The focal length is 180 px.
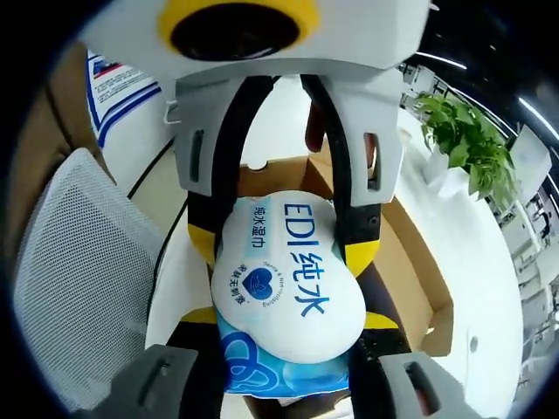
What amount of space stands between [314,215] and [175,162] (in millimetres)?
1969

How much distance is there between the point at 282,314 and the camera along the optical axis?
0.071m

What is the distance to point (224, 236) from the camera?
0.098 m

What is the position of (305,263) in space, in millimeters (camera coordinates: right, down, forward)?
(8, 19, 89)

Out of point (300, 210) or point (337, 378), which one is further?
point (300, 210)

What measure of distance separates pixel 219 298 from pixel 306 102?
85.0 centimetres

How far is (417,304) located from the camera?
0.600 feet

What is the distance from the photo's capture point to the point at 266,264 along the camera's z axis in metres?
0.087

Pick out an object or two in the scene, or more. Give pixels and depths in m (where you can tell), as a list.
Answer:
- green plant [463,140]
- open cardboard shoe box [406,263]: 0.245 m

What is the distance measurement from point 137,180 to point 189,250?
5.749ft

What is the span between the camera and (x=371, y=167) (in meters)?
0.073

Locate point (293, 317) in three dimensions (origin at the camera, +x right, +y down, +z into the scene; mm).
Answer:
(2, 38, 70)

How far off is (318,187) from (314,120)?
6.16 inches

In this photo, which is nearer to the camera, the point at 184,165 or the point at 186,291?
the point at 184,165

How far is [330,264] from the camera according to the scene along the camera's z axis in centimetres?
9.0

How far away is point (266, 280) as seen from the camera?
0.081m

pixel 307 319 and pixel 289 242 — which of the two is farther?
pixel 289 242

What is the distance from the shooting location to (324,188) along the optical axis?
0.240 m
